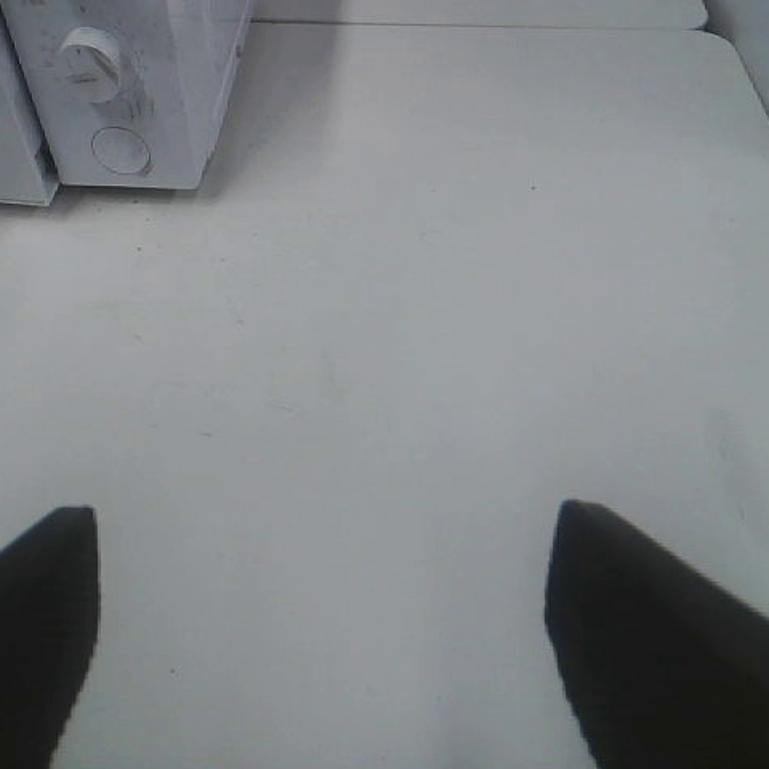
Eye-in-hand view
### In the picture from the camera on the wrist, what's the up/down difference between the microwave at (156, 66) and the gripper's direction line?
up by 2.4 inches

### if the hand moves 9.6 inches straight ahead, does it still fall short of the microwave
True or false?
true

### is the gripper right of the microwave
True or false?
true

